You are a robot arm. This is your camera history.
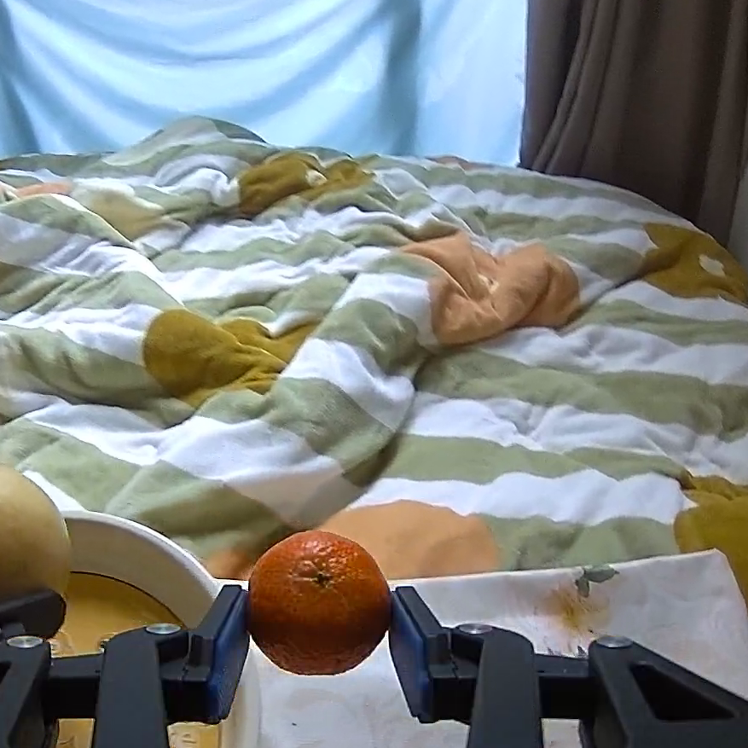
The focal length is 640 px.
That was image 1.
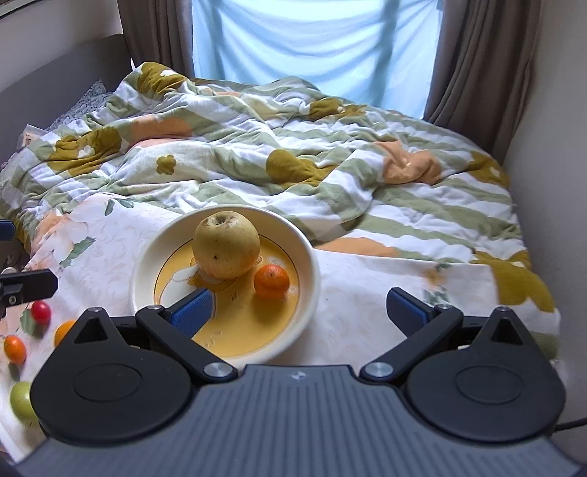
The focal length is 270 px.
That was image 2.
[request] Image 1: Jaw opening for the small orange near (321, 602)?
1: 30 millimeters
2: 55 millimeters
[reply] 1
